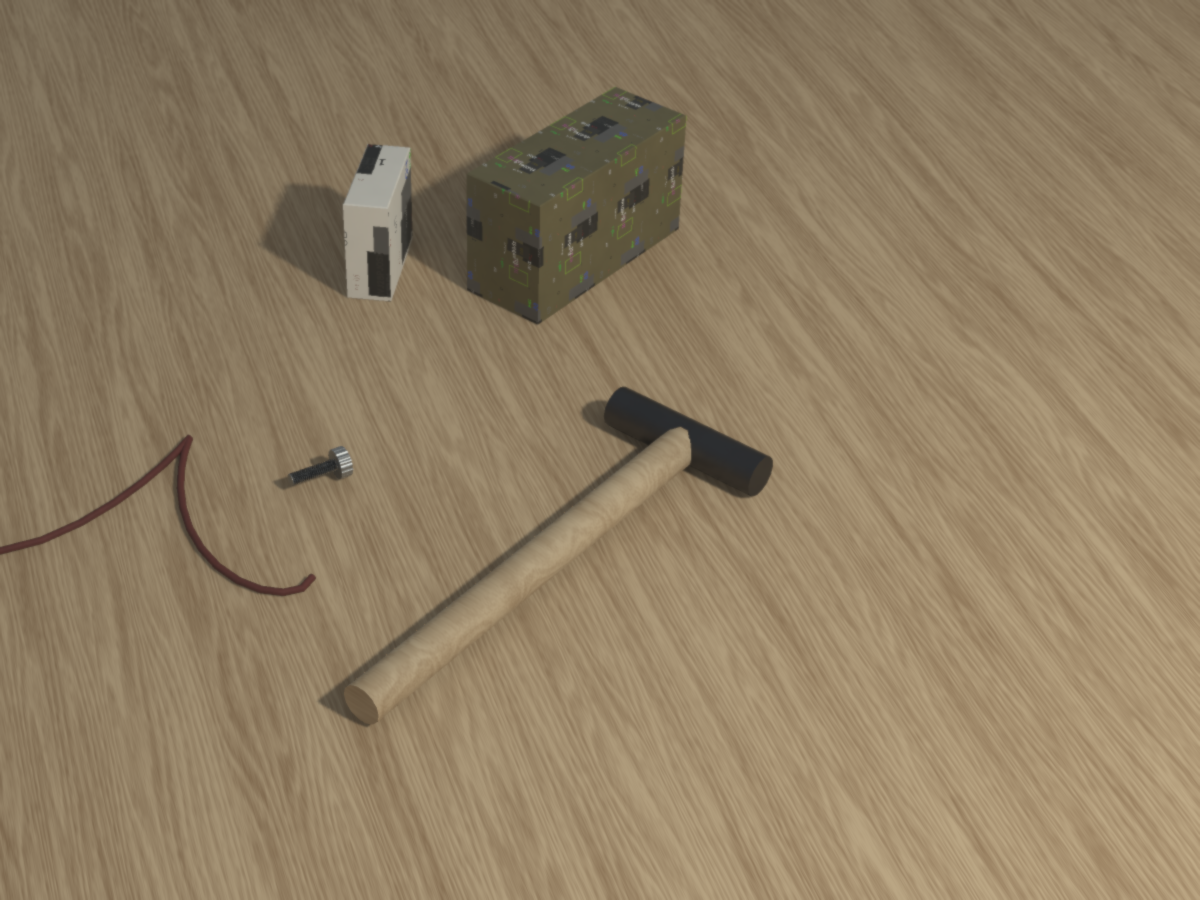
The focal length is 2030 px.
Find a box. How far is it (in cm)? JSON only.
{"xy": [574, 203], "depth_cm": 134.4}
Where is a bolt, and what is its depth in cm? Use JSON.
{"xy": [334, 465], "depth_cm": 122.8}
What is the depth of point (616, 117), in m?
1.407
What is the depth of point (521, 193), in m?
1.324
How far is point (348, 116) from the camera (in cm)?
158.5
